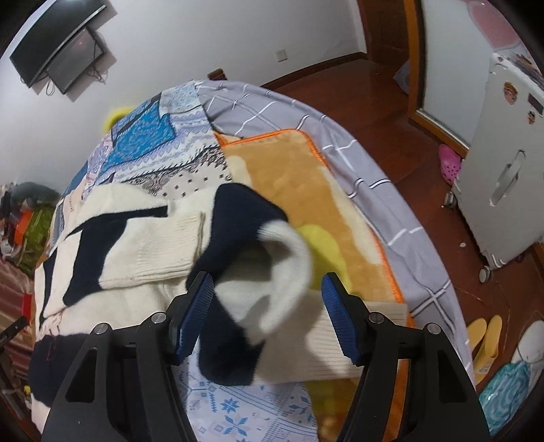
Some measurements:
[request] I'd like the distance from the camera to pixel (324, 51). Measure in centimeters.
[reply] 126.4
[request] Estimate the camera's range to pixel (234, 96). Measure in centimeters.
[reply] 40.6
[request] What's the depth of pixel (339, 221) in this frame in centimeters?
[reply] 19.5
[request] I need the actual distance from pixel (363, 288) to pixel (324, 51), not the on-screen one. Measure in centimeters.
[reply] 193.4
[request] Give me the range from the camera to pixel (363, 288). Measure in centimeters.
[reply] 15.8
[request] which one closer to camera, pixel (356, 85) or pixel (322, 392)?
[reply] pixel (322, 392)
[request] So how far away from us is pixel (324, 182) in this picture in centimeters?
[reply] 22.5
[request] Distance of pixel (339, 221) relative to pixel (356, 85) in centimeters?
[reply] 144.8
